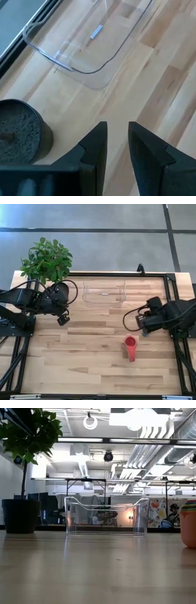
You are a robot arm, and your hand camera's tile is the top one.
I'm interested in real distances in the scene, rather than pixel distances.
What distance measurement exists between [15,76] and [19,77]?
1.2cm

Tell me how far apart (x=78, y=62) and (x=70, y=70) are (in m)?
0.026

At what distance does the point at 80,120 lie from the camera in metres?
0.366

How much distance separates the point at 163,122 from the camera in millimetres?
340

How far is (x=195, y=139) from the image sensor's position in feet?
1.055

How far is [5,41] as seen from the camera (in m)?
1.576

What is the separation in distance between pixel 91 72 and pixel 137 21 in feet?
0.552

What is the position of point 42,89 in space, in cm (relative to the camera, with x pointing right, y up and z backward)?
(-12.5, 1.9, -40.0)

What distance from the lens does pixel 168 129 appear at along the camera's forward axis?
0.334 metres

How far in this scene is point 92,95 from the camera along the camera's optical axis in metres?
0.378

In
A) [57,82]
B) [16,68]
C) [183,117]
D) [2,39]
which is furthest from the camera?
[2,39]

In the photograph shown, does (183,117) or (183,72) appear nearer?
(183,117)

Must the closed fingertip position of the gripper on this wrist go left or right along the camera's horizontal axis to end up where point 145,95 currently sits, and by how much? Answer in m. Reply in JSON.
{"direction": "right", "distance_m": 0.085}

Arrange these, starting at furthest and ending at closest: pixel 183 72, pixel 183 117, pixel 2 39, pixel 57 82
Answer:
pixel 2 39, pixel 57 82, pixel 183 72, pixel 183 117

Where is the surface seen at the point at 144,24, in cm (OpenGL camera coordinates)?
(11.0, 17.4, -41.2)

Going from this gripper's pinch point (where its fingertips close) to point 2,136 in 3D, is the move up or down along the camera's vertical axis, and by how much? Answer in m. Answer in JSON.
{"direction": "down", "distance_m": 0.038}

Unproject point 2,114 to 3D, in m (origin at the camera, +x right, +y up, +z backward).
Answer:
(-0.160, -0.028, -0.299)

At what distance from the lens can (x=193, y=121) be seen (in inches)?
13.06

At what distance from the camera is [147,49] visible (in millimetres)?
391

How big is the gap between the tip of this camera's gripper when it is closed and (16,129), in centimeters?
23.7

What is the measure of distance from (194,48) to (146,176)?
1.259 feet

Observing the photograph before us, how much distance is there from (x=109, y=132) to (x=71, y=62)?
0.183 m

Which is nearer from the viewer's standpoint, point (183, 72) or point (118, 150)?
point (118, 150)

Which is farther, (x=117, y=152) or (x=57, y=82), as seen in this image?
(x=57, y=82)

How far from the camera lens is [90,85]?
385 millimetres

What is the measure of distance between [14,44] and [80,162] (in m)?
0.443

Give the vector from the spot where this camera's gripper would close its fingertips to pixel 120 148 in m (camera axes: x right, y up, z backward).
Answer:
(0.030, -0.077, -0.228)
